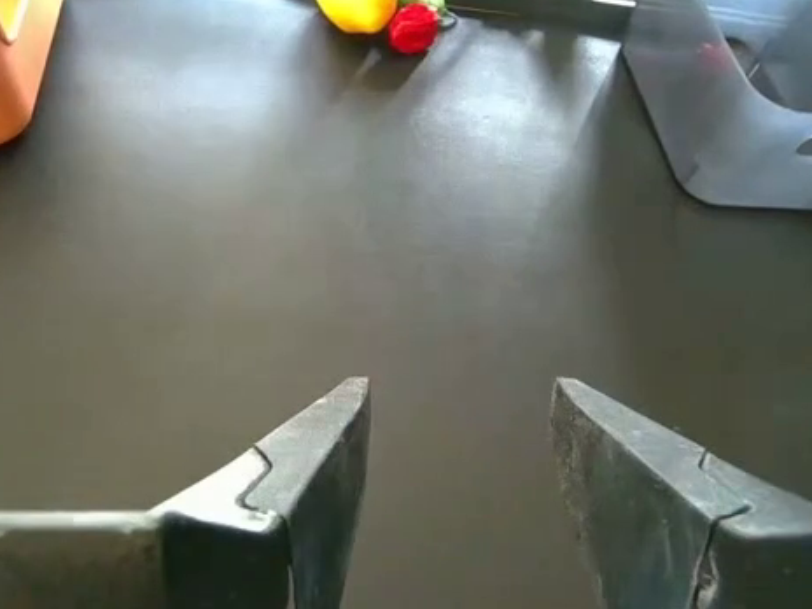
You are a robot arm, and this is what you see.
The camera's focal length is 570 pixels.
the small red toy pepper seen at (415,25) from fingertips, gripper axes:
1.1 centimeters left, 10.3 centimeters up and 33.4 centimeters forward.
